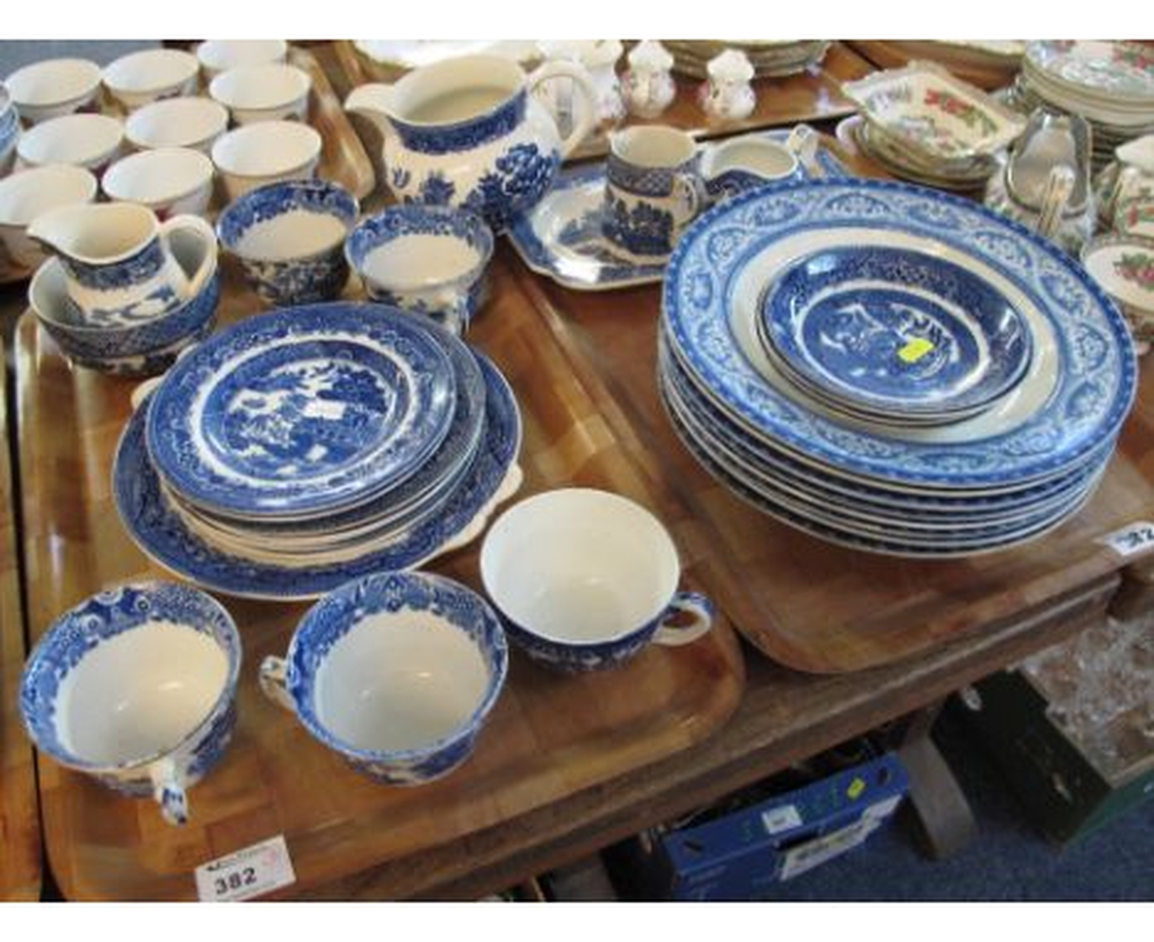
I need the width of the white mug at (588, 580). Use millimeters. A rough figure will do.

It measures about 95 millimetres.

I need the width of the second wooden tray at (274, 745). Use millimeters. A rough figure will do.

It measures about 343 millimetres.

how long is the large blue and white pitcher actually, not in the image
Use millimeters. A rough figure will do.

Around 151 millimetres long.

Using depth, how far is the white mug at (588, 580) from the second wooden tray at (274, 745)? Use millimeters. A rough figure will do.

About 184 millimetres.

